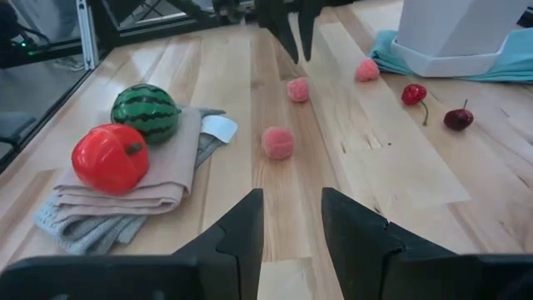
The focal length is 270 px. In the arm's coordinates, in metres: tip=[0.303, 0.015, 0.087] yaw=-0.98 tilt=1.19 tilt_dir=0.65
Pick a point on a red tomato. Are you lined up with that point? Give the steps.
Red tomato: pixel (110, 154)
Spot straight below the gripper: (303, 295)
Error right in the picture: about -0.143 m
Error up in the picture: about 0.087 m
Picture right, in the arm's axes = (cos(yaw), sin(yaw)) = (cos(-0.98), sin(-0.98)) = (0.557, -0.830)
Picture up, in the arm's axes = (-sin(yaw), cos(yaw)) = (0.830, 0.557)
Move = error right * picture right + error up * picture up = -0.143 * (0.557, -0.830) + 0.087 * (0.830, 0.557) = (-0.007, 0.167) m
New position = tip + move = (0.303, 0.015) + (-0.007, 0.167) = (0.296, 0.182) m
Length of the move = sqrt((-0.007)^2 + 0.167^2) = 0.167 m
Lined up (within 0.02 m)? 0.167 >= 0.02, so no
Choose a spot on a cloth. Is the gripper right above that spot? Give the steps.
Cloth: pixel (511, 69)
Spot straight below the gripper: (303, 295)
Error right in the picture: about 0.253 m
Error up in the picture: about 0.218 m
Picture right, in the arm's axes = (cos(yaw), sin(yaw)) = (cos(-0.98), sin(-0.98)) = (0.557, -0.830)
Picture up, in the arm's axes = (-sin(yaw), cos(yaw)) = (0.830, 0.557)
Move = error right * picture right + error up * picture up = 0.253 * (0.557, -0.830) + 0.218 * (0.830, 0.557) = (0.322, -0.089) m
New position = tip + move = (0.303, 0.015) + (0.322, -0.089) = (0.625, -0.074) m
Length of the move = sqrt(0.322^2 + (-0.089)^2) = 0.334 m
Lined up (within 0.02 m)? 0.334 >= 0.02, so no
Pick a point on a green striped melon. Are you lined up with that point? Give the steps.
Green striped melon: pixel (145, 109)
Spot straight below the gripper: (303, 295)
Error right in the picture: about -0.131 m
Error up in the picture: about 0.142 m
Picture right, in the arm's axes = (cos(yaw), sin(yaw)) = (cos(-0.98), sin(-0.98)) = (0.557, -0.830)
Picture up, in the arm's axes = (-sin(yaw), cos(yaw)) = (0.830, 0.557)
Move = error right * picture right + error up * picture up = -0.131 * (0.557, -0.830) + 0.142 * (0.830, 0.557) = (0.045, 0.188) m
New position = tip + move = (0.303, 0.015) + (0.045, 0.188) = (0.348, 0.203) m
Length of the move = sqrt(0.045^2 + 0.188^2) = 0.193 m
Lined up (within 0.02 m)? 0.193 >= 0.02, so no
